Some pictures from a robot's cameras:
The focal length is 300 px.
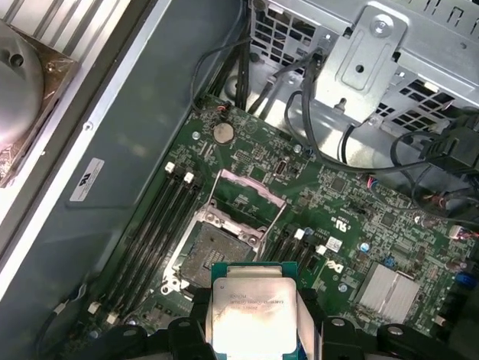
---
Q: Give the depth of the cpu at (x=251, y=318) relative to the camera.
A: 5.9 inches
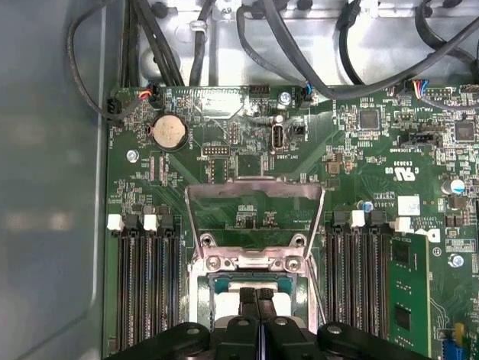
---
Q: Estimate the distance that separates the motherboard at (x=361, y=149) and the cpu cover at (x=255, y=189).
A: 2.8 inches
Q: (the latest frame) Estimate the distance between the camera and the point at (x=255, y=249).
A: 7.1 inches
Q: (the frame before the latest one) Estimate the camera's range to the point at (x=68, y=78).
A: 12.9 inches
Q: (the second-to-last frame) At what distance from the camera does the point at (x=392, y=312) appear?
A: 10.9 inches
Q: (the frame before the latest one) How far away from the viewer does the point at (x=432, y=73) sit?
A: 8.8 inches
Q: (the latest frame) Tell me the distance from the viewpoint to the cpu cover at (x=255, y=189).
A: 7.1 inches
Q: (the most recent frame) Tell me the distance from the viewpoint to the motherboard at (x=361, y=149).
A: 7.3 inches
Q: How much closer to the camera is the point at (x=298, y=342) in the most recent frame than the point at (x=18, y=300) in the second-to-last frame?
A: 3.5 inches
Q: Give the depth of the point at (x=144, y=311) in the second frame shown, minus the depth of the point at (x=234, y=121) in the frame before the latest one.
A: -4.9 inches
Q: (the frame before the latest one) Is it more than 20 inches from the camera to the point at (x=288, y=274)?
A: No
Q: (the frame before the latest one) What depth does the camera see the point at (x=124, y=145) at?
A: 8.3 inches
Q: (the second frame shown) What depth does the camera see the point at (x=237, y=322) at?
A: 4.3 inches
